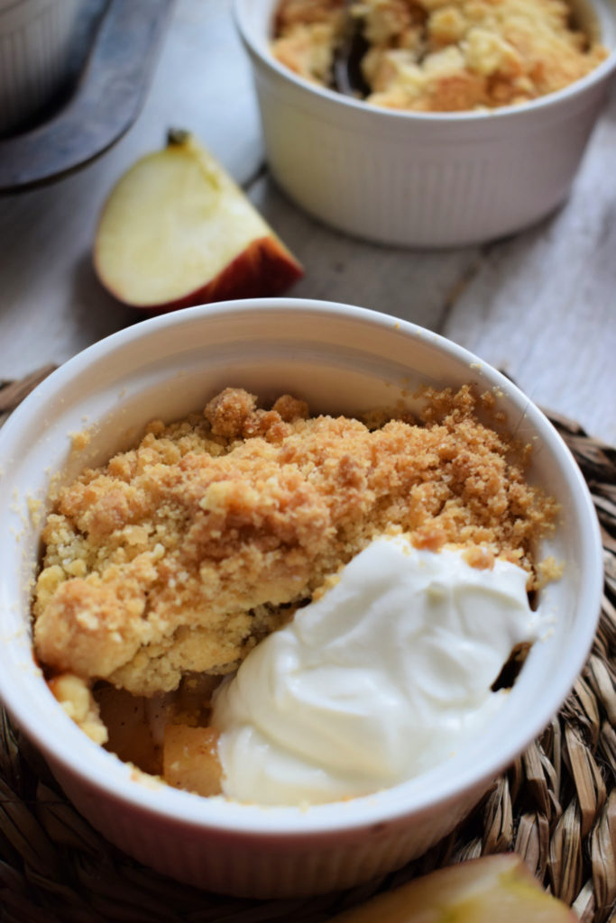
Operator: the depth at the cut apple wedge @ column 187, row 234 (cm)? Format: JSON
Robot: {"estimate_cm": 32.4}
Operator: the depth at the white cream swirl @ column 371, row 678 (cm)? Format: JSON
Robot: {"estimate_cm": 22.4}
Operator: the depth at pixel column 214, row 354 (cm)? Format: JSON
Robot: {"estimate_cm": 25.2}
Operator: the depth at pixel column 591, row 174 (cm)? Format: JSON
Robot: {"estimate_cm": 37.2}
